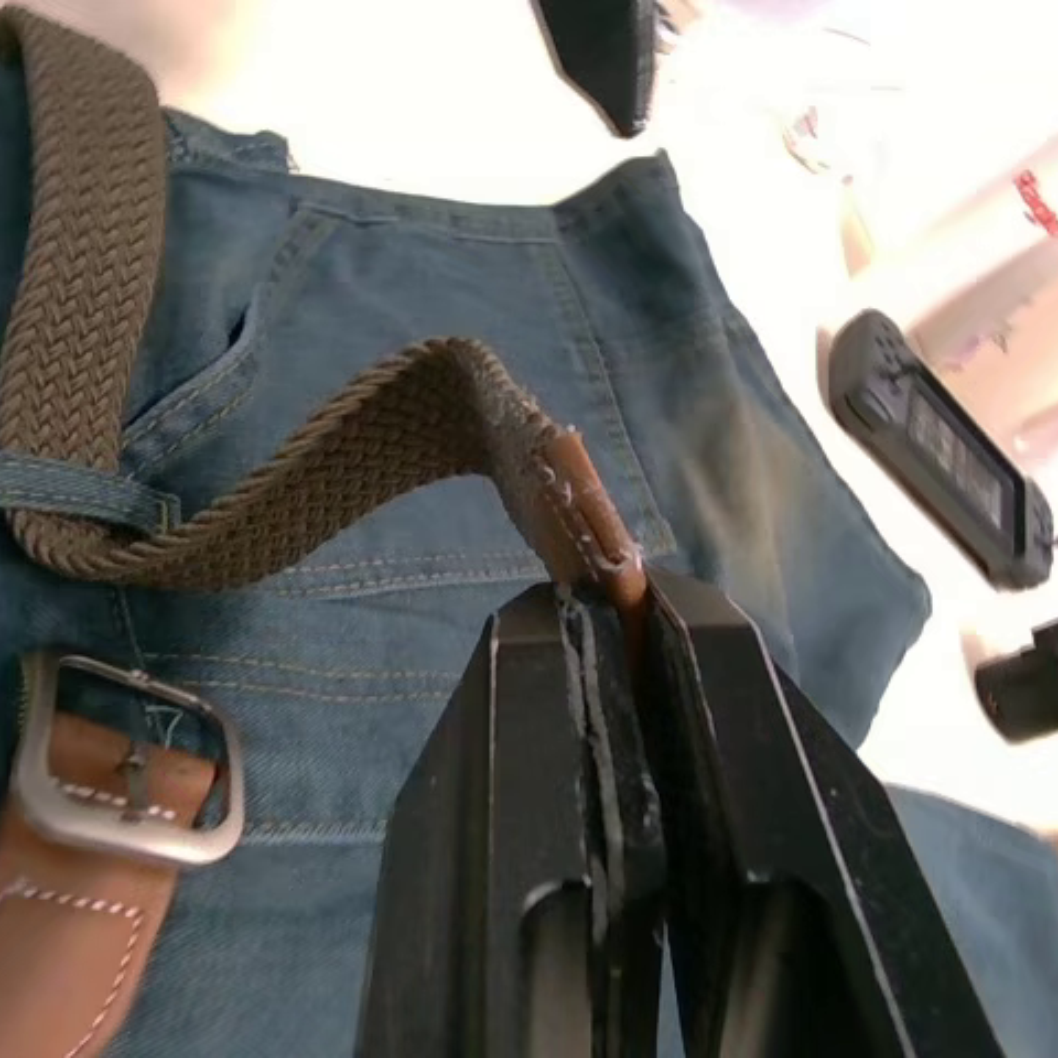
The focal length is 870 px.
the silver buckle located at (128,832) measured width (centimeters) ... 3.9
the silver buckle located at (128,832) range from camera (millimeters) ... 142
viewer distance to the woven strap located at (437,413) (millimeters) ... 119
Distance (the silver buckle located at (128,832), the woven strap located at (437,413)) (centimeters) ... 8.8
